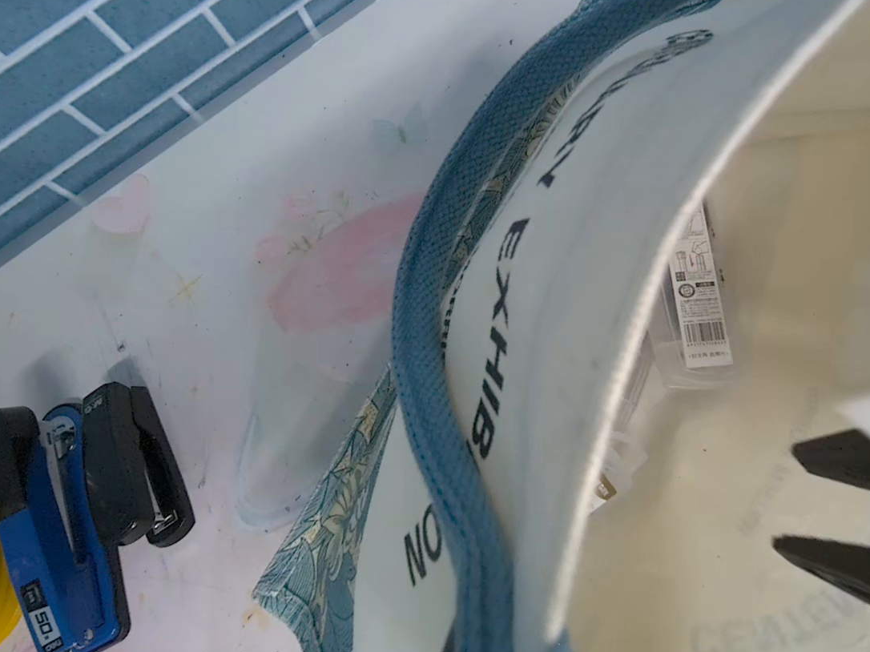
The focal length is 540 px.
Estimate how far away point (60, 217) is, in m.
0.456
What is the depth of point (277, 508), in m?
0.350
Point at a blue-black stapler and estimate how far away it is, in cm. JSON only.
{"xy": [81, 485], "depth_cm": 35.3}
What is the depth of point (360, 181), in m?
0.406
